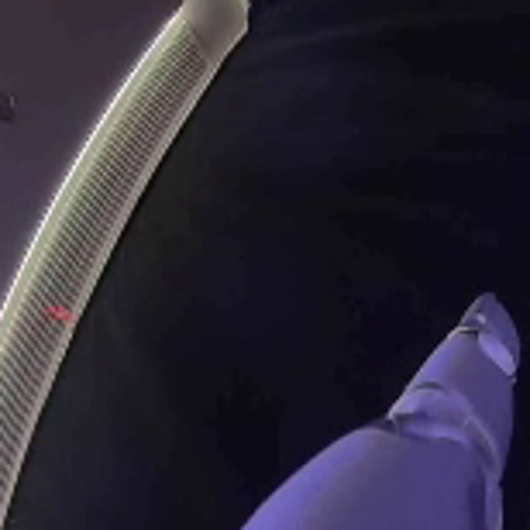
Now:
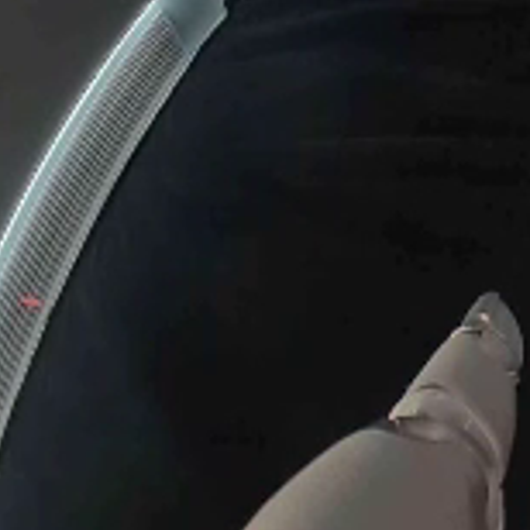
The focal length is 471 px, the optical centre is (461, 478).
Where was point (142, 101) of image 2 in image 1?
[165, 114]
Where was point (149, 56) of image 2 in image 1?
[171, 70]
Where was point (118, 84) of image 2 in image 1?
[141, 97]
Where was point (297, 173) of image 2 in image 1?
[322, 190]
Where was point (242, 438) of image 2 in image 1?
[269, 455]
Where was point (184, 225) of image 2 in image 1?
[208, 240]
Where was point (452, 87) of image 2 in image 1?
[476, 104]
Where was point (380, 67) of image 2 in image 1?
[403, 82]
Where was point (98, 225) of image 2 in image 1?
[121, 238]
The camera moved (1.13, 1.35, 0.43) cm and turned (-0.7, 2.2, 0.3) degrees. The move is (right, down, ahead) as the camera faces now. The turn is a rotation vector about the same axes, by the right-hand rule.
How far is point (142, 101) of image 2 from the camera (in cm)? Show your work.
Match in image 1: (165, 114)
Lens distortion: too large to triangulate
Estimated depth ≈ 93.1 cm
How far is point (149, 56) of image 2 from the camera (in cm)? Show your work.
Match in image 1: (171, 70)
Lens distortion: too large to triangulate
Estimated depth ≈ 90.5 cm
